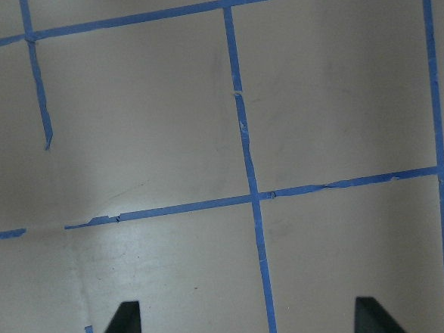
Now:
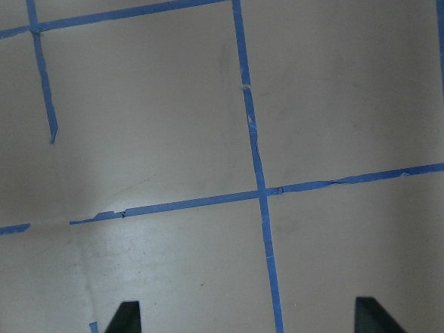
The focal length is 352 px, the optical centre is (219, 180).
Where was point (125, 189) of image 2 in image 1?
[120, 194]
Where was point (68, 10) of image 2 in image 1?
[62, 19]
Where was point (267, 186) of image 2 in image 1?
[259, 191]
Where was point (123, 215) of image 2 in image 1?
[118, 219]
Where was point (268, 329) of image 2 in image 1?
[262, 332]
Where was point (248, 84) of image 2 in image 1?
[240, 90]
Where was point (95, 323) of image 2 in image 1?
[90, 327]
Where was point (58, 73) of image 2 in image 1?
[53, 80]
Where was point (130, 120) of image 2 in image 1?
[124, 126]
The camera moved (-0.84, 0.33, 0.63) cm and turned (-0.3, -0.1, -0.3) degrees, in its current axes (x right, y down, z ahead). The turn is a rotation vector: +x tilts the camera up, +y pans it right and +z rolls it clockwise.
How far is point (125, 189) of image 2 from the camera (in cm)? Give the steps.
Same point in image 1: (120, 194)
Lens distortion: small
Without the rotation = (120, 194) rotated by (0.3, 0.1, 0.3) degrees = (121, 192)
Parallax in x = 121 - 125 = -4 px, too small to triangulate
Depth ≈ 44.6 cm
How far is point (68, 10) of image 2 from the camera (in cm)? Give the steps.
Same point in image 1: (62, 19)
Lens distortion: small
Without the rotation = (62, 19) rotated by (0.3, 0.1, 0.3) degrees = (63, 16)
Parallax in y = 16 - 10 = 6 px, too small to triangulate
Depth ≈ 41.7 cm
